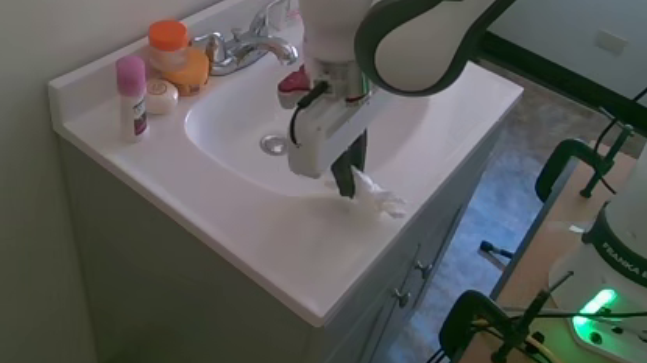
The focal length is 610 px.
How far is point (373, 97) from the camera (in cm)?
74.5
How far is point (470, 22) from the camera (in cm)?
50.8
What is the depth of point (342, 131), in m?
0.704
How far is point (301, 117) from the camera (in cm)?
64.9
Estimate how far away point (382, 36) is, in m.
0.526
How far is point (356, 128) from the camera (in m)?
0.731
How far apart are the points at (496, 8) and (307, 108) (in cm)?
22.7
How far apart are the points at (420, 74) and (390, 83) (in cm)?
2.9
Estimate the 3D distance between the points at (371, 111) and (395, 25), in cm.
24.1
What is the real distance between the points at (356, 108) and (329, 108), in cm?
6.2
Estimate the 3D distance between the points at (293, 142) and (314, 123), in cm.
3.6
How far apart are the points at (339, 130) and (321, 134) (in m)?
0.037
